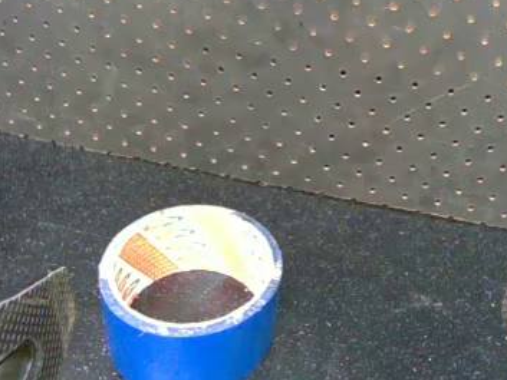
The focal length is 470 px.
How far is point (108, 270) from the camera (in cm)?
22.3
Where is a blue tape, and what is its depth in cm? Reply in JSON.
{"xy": [214, 352], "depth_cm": 20.9}
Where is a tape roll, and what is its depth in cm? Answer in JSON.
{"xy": [188, 238], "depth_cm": 27.3}
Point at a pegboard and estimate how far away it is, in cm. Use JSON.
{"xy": [463, 58], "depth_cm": 32.0}
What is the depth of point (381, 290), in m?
0.30
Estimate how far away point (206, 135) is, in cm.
37.7
